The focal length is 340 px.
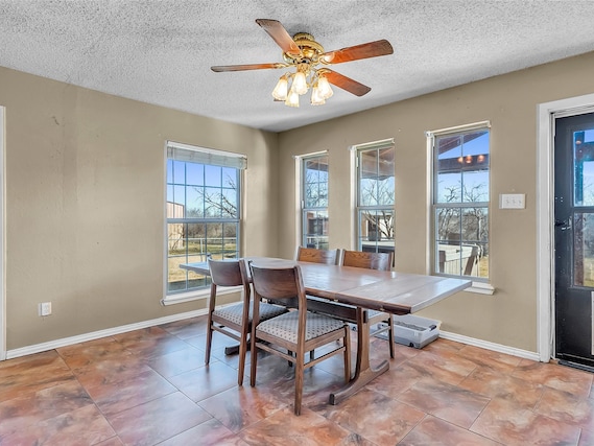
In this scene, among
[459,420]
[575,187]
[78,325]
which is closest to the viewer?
[459,420]

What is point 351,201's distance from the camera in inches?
161

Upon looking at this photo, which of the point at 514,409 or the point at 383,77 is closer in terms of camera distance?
the point at 514,409

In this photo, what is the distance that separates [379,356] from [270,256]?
240 cm

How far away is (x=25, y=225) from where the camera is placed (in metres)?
3.02

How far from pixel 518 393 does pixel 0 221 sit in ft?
13.6

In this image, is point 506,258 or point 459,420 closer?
point 459,420

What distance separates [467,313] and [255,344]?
80.6 inches

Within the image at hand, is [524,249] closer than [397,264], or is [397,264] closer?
[524,249]

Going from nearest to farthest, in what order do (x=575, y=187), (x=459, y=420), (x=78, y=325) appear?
(x=459, y=420) < (x=575, y=187) < (x=78, y=325)

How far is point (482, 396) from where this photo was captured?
7.25 ft

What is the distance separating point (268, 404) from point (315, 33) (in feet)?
7.97

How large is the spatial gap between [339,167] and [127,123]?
239 centimetres

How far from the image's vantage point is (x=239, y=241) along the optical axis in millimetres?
4631

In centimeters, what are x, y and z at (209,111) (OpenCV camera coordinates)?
(-101, -130, 398)

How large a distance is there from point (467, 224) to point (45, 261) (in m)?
3.91

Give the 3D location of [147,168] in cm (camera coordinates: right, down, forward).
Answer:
(-161, -59, 374)

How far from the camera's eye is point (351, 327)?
11.4 feet

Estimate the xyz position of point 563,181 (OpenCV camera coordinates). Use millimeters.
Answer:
(2170, -341, 2711)

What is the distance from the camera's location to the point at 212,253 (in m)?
4.35

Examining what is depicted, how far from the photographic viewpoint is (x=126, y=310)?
3598 millimetres

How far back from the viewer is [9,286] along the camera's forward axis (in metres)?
2.95

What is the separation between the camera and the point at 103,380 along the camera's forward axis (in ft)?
8.22
